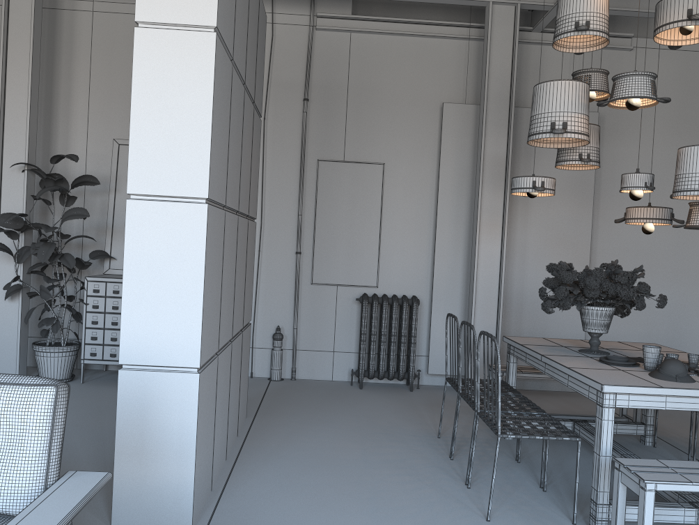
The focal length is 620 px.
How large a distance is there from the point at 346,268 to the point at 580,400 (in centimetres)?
278

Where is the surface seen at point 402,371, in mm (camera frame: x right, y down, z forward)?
(538, 1119, 6320)

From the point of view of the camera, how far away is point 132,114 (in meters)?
2.95

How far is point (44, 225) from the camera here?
5609 mm

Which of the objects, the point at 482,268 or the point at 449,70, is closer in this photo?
the point at 482,268

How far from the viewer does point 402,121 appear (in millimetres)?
6616

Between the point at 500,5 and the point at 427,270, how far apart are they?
2.73 meters

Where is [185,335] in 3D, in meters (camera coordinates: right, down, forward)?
(-0.79, 0.35, 2.98)

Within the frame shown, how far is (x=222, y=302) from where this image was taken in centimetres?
354

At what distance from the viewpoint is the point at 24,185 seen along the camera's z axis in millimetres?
5788

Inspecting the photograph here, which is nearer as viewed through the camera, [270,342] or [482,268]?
[482,268]

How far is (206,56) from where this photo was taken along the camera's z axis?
2.95m

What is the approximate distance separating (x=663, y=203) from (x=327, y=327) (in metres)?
3.89

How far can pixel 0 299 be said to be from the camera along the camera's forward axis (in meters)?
5.87

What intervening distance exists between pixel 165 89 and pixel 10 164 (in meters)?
3.72

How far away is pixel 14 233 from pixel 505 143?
4.62 m

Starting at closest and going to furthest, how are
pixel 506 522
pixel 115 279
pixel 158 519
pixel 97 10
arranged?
pixel 158 519 < pixel 506 522 < pixel 115 279 < pixel 97 10

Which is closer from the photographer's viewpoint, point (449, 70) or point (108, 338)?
point (108, 338)

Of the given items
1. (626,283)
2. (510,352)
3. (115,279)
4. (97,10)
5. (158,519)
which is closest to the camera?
(158,519)

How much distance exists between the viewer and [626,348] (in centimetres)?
455

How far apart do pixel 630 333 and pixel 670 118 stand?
2.38m

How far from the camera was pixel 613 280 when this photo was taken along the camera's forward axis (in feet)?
13.1

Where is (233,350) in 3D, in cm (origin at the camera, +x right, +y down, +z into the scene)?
(-77, 58, 409)
